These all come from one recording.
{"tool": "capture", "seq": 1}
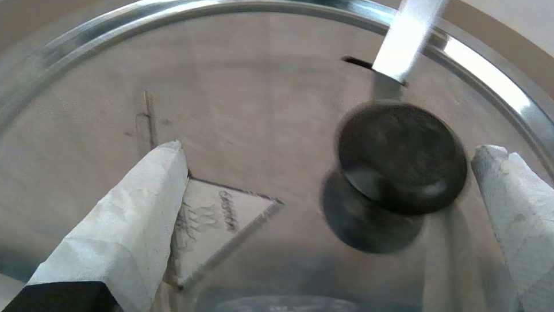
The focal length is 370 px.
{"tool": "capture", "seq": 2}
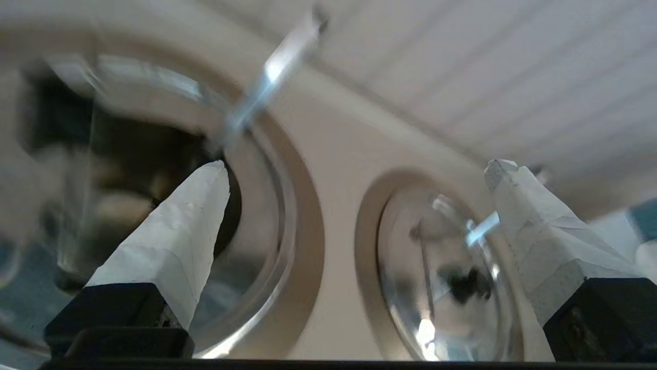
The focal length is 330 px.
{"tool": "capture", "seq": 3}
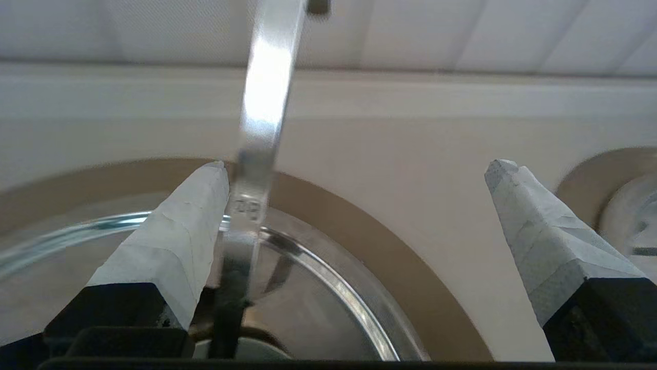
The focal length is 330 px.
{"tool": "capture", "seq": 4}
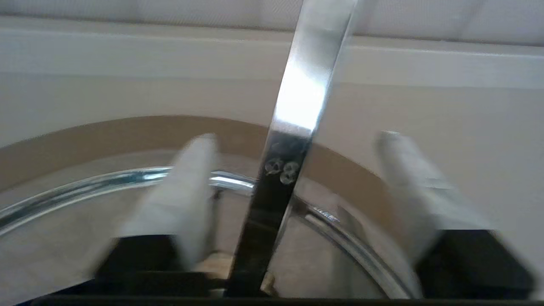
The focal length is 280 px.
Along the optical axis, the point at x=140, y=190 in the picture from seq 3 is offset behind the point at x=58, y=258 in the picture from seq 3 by 3 centimetres.
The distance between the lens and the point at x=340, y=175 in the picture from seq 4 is 18 centimetres.
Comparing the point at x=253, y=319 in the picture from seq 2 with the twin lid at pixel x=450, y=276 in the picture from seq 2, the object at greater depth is the twin lid at pixel x=450, y=276 in the picture from seq 2.
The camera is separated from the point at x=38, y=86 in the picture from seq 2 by 25 centimetres.
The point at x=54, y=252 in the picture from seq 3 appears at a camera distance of 17 centimetres.
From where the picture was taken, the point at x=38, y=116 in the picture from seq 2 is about 24 centimetres away.
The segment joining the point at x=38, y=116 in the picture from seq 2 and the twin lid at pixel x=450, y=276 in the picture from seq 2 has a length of 46 centimetres.
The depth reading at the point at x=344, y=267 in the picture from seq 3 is 19 centimetres.
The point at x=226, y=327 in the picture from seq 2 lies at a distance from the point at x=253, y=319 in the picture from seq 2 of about 2 centimetres.
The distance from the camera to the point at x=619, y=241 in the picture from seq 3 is 23 centimetres.
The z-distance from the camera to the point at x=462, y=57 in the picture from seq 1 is 19 centimetres.
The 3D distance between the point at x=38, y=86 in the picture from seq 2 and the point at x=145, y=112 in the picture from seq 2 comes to 7 centimetres.
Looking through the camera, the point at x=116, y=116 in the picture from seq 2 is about 28 centimetres away.
